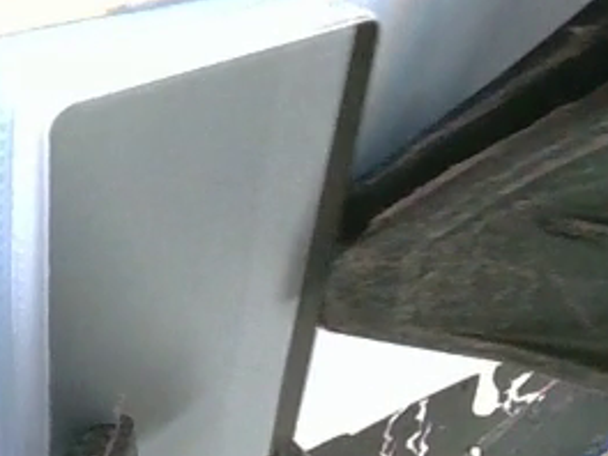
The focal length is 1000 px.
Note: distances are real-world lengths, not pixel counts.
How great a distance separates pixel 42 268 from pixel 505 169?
6.2 centimetres

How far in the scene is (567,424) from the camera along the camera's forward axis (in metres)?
0.314

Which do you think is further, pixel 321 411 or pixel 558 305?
pixel 321 411

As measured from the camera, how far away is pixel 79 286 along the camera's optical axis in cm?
12.6

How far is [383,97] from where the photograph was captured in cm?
16.1

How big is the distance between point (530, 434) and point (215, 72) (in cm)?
20.7

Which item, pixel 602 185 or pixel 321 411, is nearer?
pixel 602 185

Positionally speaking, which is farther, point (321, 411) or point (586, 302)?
point (321, 411)

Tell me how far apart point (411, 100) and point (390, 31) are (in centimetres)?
1.6

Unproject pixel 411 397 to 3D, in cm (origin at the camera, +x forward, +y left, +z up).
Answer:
(23.3, -2.5, -4.0)

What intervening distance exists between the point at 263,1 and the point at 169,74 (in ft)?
0.067

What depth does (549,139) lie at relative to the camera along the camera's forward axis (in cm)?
13.5

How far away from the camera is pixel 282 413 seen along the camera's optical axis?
0.177 metres

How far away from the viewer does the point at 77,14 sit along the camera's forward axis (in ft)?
0.386

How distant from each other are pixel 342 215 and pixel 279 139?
2.5cm

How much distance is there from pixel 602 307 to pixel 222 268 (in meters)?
0.054

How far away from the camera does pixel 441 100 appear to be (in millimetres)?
172

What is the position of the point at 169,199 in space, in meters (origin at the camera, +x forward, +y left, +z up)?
(0.129, 0.018, 0.004)

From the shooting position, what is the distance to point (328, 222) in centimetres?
15.6

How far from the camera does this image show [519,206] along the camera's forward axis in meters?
0.138

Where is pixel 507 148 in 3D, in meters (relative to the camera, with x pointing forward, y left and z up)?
(0.139, -0.027, 0.010)
